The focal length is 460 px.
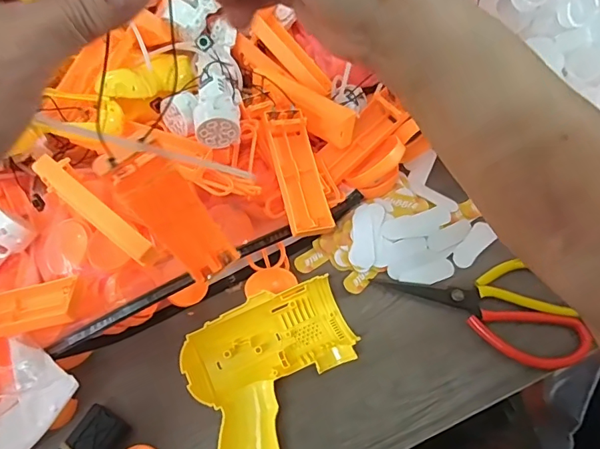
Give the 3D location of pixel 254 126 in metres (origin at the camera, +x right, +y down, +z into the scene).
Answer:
(-0.038, -0.082, 0.385)

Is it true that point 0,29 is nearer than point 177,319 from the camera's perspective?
Yes

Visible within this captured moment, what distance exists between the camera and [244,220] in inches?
16.17

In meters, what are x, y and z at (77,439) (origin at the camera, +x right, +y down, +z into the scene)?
(-0.160, 0.155, 0.324)

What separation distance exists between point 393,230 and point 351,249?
0.04 meters

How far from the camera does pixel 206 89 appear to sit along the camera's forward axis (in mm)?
373

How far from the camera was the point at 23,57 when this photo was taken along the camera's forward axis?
139 mm

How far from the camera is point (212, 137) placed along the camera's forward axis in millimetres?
362

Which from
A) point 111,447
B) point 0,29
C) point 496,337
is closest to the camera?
point 0,29

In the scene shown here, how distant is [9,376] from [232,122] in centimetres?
25.1

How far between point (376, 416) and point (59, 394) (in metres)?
0.24

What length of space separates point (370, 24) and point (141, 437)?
32.7 centimetres

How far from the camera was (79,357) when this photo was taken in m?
0.37

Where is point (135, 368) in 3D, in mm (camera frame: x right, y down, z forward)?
(-134, 117, 367)

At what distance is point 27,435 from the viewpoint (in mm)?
334

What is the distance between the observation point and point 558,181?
19.4 cm

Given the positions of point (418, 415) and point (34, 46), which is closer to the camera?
point (34, 46)

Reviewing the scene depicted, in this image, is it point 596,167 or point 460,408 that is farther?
point 460,408

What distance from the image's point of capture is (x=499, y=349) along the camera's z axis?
1.204 ft

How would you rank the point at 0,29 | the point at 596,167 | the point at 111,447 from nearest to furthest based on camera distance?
1. the point at 0,29
2. the point at 596,167
3. the point at 111,447

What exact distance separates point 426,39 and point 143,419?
330mm

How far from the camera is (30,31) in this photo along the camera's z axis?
140 millimetres

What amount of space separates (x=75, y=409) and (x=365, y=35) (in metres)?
0.34
